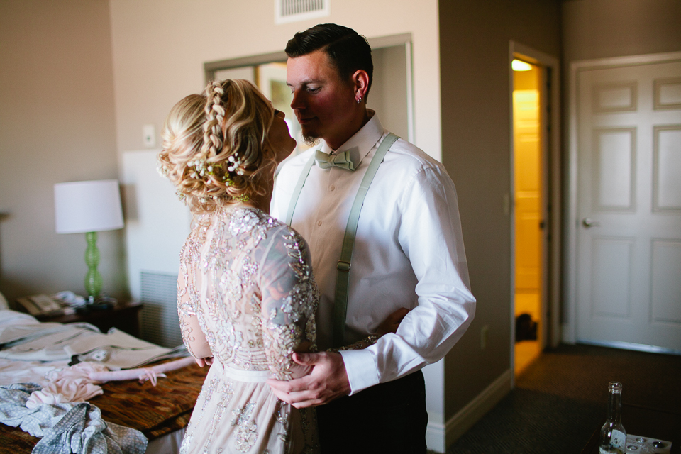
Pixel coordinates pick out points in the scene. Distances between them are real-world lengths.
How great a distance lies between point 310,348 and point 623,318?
3940 millimetres

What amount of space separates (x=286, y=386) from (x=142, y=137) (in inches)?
131

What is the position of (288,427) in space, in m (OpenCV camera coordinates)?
(-0.12, 0.45, 1.18)

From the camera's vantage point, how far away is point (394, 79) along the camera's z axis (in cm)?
282

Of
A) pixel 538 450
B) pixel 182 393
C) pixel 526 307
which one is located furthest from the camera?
pixel 526 307

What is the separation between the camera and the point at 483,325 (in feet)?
10.4

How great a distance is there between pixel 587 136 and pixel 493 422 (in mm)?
2509

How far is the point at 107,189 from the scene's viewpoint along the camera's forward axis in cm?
362

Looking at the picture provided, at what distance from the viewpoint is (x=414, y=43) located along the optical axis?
272 cm

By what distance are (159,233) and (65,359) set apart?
1.54 metres

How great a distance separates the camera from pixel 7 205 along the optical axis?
3441 millimetres

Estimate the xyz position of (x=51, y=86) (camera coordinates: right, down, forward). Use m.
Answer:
(-2.04, -0.99, 3.68)

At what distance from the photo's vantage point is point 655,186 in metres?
4.08

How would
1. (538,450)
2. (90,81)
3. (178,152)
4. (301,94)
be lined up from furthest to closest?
(90,81)
(538,450)
(301,94)
(178,152)

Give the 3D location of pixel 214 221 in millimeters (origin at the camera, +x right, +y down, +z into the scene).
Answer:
(-279, -12, 1157)

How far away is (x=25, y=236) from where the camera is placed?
3.55 metres

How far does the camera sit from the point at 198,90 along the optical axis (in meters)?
3.63

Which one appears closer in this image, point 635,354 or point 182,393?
point 182,393

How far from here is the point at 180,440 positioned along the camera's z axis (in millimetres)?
2008

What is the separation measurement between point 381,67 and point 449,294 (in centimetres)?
192

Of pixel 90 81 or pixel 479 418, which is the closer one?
pixel 479 418

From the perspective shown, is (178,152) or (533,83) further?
(533,83)

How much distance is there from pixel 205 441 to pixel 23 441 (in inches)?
39.5
